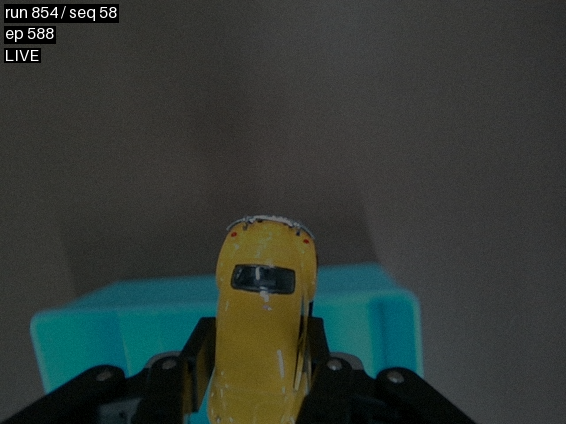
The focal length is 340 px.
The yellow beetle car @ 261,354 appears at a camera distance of 14.9 cm.
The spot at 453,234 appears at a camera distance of 33.5 cm.
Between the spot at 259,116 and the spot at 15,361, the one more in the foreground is the spot at 259,116.
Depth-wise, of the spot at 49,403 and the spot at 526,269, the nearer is the spot at 49,403.
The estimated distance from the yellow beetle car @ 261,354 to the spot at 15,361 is 41.5 cm.
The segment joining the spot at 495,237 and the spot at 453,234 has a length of 4.1 cm.
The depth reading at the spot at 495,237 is 33.2 cm.
